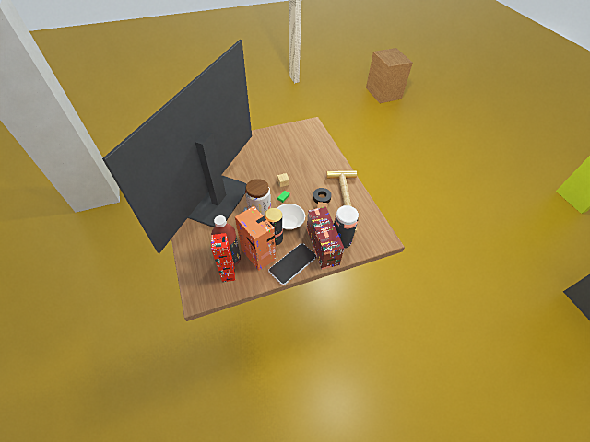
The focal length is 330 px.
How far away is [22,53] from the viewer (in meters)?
1.525

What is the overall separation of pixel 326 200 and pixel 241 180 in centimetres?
33.1

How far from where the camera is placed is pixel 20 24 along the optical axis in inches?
60.49

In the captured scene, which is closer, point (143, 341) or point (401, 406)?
point (401, 406)

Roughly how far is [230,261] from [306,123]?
31.77 inches

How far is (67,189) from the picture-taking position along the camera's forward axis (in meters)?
2.146

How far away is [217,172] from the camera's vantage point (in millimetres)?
1059

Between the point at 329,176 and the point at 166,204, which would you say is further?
the point at 329,176

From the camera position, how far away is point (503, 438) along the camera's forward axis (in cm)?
154.6

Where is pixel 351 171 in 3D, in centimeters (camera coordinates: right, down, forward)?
(21.2, -18.5, 123.5)

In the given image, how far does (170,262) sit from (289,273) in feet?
4.402

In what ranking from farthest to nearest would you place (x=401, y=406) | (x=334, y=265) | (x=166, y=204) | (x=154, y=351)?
(x=154, y=351) → (x=401, y=406) → (x=334, y=265) → (x=166, y=204)

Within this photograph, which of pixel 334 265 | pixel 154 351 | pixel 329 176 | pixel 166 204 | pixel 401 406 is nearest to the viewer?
pixel 166 204

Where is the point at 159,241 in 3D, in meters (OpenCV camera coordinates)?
(-0.382, 0.059, 0.933)

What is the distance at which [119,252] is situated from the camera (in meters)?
2.120

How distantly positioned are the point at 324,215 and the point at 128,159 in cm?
55.4

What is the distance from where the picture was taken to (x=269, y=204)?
111.0cm

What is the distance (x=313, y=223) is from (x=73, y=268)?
180.0 cm

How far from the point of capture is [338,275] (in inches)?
80.71

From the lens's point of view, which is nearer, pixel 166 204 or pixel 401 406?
pixel 166 204

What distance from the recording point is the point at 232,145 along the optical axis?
45.47 inches

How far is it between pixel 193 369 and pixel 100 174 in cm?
137.7

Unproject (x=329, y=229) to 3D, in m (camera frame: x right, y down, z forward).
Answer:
(0.103, 0.026, 0.979)
